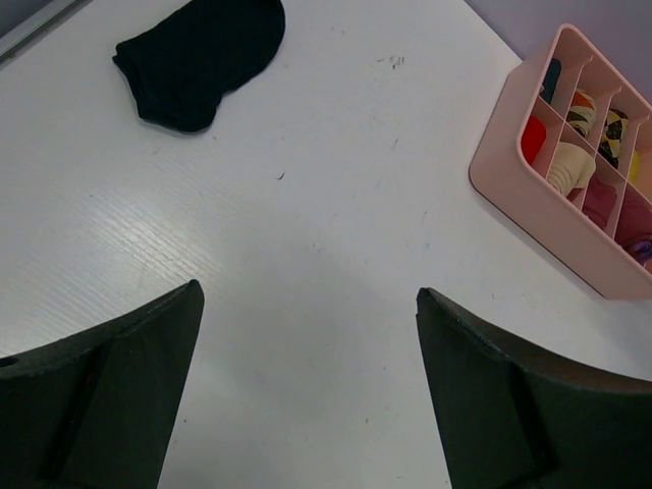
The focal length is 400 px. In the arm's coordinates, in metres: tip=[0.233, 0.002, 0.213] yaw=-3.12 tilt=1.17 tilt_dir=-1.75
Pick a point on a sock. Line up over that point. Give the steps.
Sock: at (214, 45)
Where the gripper would land: (214, 320)
Offset right in the picture ≈ -0.024 m
Offset up in the picture ≈ 0.248 m
Picture right, in the arm's axes = (cos(yaw), sin(yaw)) = (cos(-3.12), sin(-3.12)) = (-1.000, -0.022)
Picture up, in the arm's axes = (-sin(yaw), cos(yaw)) = (0.022, -1.000)
Move = offset right × picture right + offset up × picture up = -0.024 × (-1.000, -0.022) + 0.248 × (0.022, -1.000) = (0.029, -0.247) m
Goal = tip + move = (0.233, 0.002) + (0.029, -0.247) = (0.262, -0.245) m
Distance to move = √(0.029² + (-0.247)²) = 0.249 m
Lined up before moving (within 0.02 m)? 0.249 ≥ 0.02, so no
